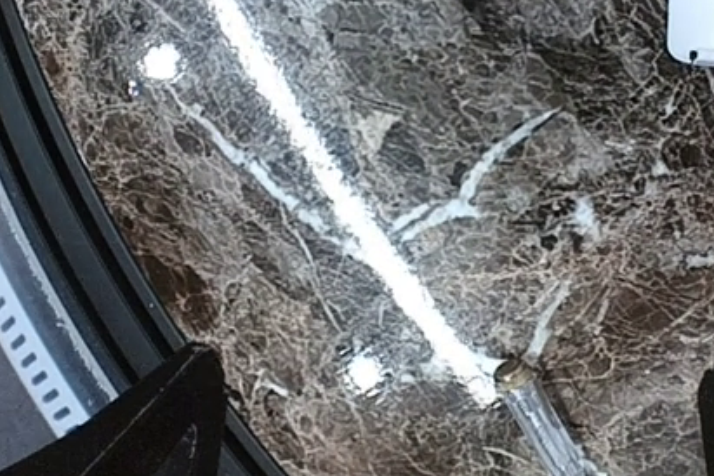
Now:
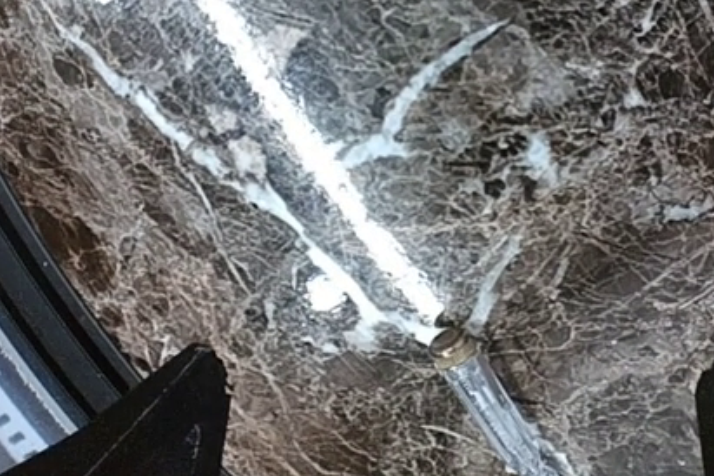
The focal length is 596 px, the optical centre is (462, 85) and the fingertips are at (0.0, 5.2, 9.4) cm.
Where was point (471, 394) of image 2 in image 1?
[527, 414]
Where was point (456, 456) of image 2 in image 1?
[511, 475]
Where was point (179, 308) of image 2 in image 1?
[276, 344]
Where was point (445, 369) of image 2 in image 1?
[506, 391]
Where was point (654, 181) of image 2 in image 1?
[677, 235]
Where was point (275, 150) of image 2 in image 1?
[369, 211]
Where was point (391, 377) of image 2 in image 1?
[459, 404]
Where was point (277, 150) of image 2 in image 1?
[371, 211]
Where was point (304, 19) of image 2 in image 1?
[397, 107]
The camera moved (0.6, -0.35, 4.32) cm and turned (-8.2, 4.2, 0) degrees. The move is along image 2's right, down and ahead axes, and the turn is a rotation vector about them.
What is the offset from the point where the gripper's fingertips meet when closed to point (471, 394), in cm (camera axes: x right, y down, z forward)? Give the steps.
In image 1: (527, 414)
Lens distortion: too large to triangulate
Depth ≈ 17.3 cm
Right of the camera ≈ 0.3 cm
Down from the camera ≈ 9.9 cm
From the fingertips = (right, down, depth) - fingertips = (0.3, 9.9, 17.3) - (0.0, 5.2, 9.4) = (0.3, 4.7, 7.9) cm
Between the fingers? no
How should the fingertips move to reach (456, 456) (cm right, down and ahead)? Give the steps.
In image 1: (511, 475)
Lens distortion: too large to triangulate
Depth ≈ 18.0 cm
Right of the camera ≈ -0.2 cm
Down from the camera ≈ 12.9 cm
From the fingertips = (right, down, depth) - fingertips = (-0.2, 12.9, 18.0) - (0.0, 5.2, 9.4) = (-0.2, 7.7, 8.6) cm
Between the fingers? no
